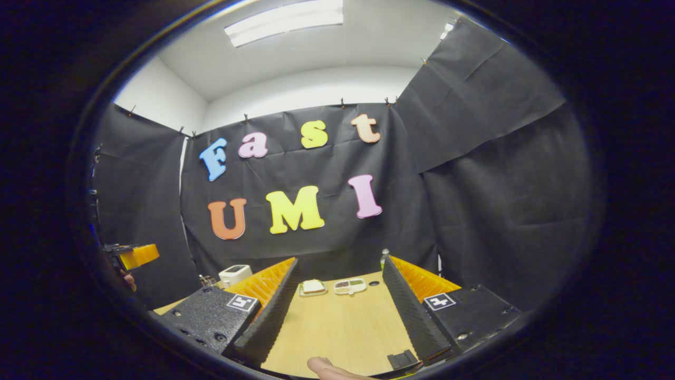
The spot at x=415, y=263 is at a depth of 39.0 in.
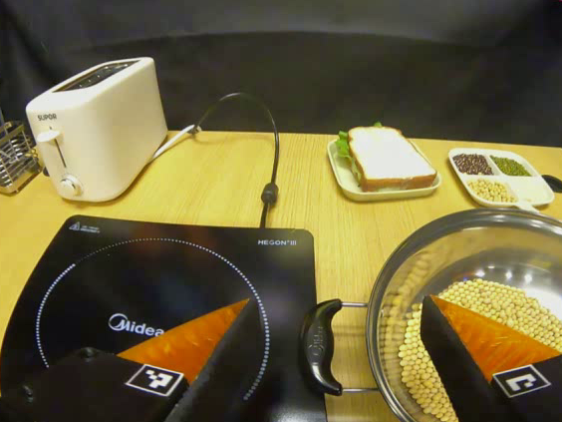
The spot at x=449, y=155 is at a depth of 16.8 in.
